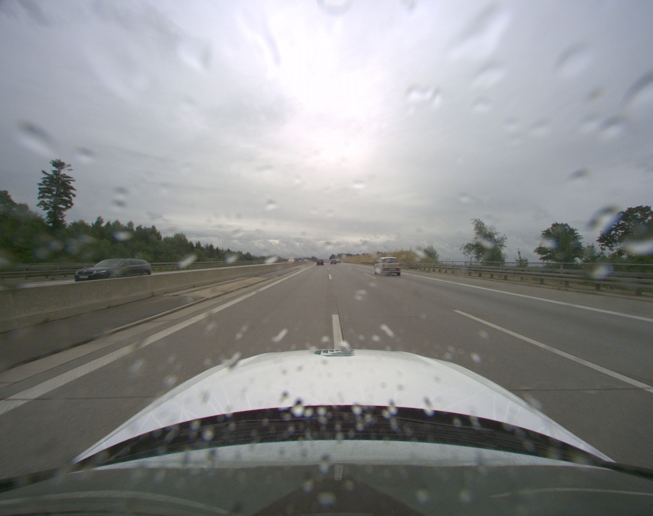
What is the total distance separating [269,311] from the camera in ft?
23.9

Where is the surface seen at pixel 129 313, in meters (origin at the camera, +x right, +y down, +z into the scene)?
(-5.81, 1.62, 7.04)

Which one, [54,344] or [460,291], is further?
[460,291]

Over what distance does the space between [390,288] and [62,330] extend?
1131 centimetres

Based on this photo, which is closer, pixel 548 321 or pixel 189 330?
pixel 189 330

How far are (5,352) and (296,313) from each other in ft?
17.6

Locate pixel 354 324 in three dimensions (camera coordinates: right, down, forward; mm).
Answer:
(534, 1566, 5694)

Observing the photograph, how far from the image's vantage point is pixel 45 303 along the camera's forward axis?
19.8 feet

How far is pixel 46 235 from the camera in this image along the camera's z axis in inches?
2051

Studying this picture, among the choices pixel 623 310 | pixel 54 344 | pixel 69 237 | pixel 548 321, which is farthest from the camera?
pixel 69 237

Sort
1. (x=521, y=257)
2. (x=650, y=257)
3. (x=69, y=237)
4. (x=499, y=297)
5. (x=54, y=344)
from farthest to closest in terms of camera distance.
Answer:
(x=69, y=237) → (x=521, y=257) → (x=650, y=257) → (x=499, y=297) → (x=54, y=344)

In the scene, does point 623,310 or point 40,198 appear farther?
point 40,198

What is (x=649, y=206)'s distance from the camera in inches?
2944

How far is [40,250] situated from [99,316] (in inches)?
2414

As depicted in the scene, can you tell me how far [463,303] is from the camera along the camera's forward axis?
8.10 m

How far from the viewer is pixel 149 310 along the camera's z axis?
7.38 m

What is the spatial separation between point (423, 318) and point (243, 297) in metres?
7.05

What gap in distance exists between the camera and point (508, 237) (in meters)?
62.9

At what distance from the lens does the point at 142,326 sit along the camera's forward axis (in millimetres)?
5935

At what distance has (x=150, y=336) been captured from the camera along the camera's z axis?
496 cm

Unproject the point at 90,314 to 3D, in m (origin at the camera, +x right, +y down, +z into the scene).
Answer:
(-6.95, 1.64, 7.06)

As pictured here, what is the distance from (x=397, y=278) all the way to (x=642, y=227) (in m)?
103

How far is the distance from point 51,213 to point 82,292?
7233cm
